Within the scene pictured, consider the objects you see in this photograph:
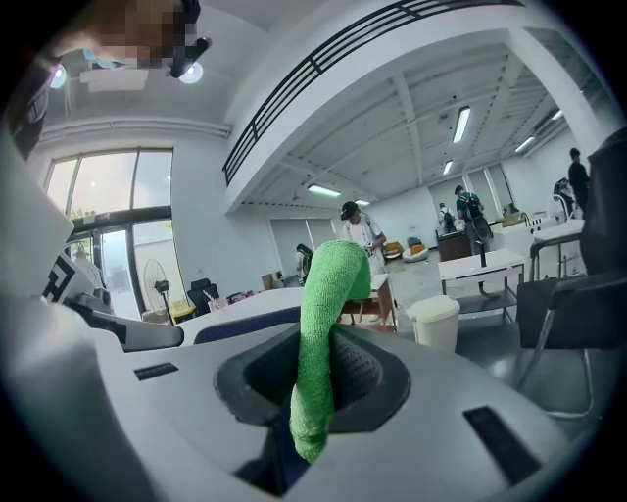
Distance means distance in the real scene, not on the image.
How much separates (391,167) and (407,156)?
523mm

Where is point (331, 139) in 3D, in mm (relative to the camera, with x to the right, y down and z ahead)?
(272, -1791, 2085)

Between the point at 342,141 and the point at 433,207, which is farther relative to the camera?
the point at 433,207

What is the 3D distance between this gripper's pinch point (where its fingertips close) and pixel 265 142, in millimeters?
2444

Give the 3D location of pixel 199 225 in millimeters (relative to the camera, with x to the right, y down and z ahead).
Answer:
(-2461, -497, 2660)

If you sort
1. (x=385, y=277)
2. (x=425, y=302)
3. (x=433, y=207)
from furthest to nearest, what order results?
(x=433, y=207)
(x=385, y=277)
(x=425, y=302)

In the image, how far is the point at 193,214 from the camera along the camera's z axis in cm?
258.7

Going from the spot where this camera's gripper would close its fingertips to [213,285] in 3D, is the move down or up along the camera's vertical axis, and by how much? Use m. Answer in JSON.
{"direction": "down", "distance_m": 0.586}

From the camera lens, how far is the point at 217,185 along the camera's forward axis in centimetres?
305.0

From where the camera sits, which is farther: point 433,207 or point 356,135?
point 433,207

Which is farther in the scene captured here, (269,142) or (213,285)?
(213,285)

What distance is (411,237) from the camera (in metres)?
4.588

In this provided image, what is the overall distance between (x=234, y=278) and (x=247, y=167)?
7.637ft

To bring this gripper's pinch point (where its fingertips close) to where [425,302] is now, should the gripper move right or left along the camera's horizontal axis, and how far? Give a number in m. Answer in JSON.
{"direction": "right", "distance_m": 0.729}

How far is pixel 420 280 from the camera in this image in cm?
265.5

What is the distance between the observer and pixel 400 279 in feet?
10.539

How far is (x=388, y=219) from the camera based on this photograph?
5033mm

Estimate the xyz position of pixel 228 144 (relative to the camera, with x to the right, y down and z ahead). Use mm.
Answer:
(-2337, -2841, 3176)

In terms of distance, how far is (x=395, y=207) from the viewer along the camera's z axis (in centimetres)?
481.9

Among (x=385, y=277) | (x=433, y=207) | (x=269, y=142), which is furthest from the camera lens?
(x=433, y=207)

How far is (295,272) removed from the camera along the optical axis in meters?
4.431

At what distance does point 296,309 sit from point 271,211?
14.002 ft

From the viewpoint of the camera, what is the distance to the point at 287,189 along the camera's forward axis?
11.458 feet

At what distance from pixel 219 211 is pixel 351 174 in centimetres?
332.4

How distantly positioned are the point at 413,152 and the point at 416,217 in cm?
230.9

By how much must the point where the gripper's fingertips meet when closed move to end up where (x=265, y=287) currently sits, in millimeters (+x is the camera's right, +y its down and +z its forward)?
(-1221, 911, 3432)

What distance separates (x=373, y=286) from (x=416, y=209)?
15.080ft
